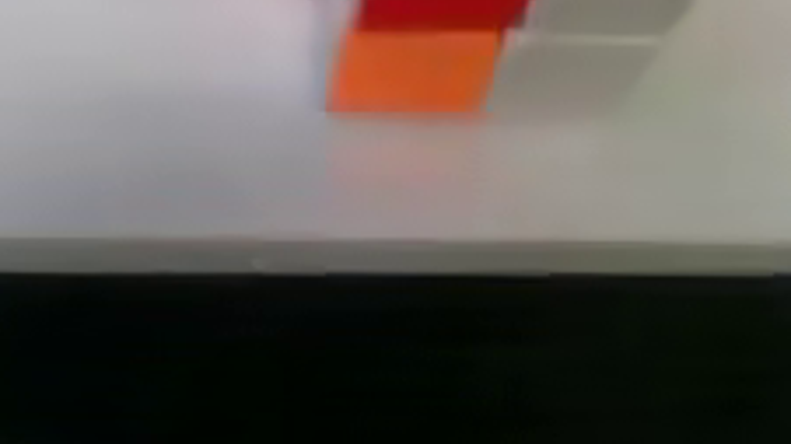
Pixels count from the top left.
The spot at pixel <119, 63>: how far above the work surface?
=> Around 0.0 cm.
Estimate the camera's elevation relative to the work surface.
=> Around 16.7 cm.
